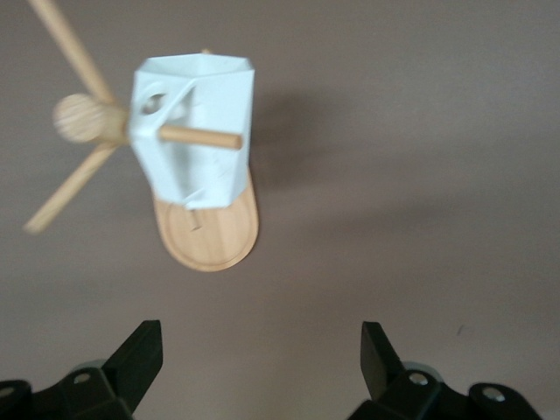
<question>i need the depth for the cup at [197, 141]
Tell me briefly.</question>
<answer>Maybe 19.8 cm.</answer>
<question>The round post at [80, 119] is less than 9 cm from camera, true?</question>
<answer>no</answer>
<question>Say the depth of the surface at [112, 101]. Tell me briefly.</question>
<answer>About 21.4 cm from the camera.</answer>
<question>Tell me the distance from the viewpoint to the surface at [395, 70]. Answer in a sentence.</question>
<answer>The depth is 46.2 cm.</answer>
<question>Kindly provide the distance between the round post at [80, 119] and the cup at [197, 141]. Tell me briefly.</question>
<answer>Estimated: 6.3 cm.</answer>
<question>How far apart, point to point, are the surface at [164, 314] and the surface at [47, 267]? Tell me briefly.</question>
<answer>Best guess: 18.1 cm.</answer>
